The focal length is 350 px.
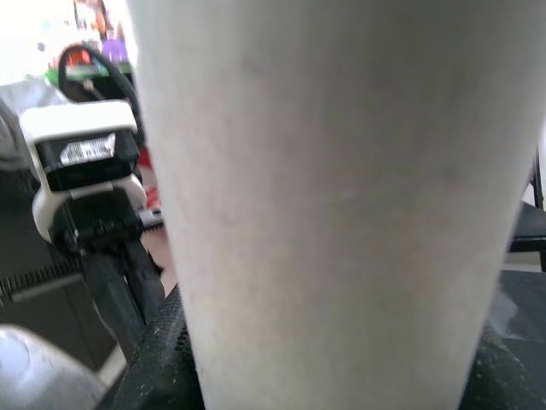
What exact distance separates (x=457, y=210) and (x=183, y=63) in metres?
0.04

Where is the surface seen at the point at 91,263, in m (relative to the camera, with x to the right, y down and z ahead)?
(-0.101, 0.033, 0.191)

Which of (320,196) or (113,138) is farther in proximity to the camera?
(113,138)

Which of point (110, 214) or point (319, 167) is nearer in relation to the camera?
point (319, 167)

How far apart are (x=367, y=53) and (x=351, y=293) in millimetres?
33

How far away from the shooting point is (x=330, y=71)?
0.138 ft

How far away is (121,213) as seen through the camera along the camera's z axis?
196 mm

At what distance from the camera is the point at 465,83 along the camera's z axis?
43mm

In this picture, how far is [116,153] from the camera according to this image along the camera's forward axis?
0.583ft

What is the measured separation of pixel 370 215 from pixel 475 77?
0.071ft

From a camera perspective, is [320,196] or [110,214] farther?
[110,214]

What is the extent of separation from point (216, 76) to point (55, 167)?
155 mm

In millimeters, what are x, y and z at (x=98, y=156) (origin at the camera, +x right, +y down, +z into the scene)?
(-89, -23, 173)

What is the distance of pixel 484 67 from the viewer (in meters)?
0.04

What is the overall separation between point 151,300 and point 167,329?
0.13 meters

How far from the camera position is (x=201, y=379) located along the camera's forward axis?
0.212 ft

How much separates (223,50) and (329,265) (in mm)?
32

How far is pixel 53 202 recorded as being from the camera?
0.609 ft

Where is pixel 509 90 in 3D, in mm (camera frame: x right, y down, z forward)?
(30, -15, 45)

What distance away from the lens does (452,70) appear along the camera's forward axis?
0.140 feet

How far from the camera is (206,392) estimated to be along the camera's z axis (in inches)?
2.55
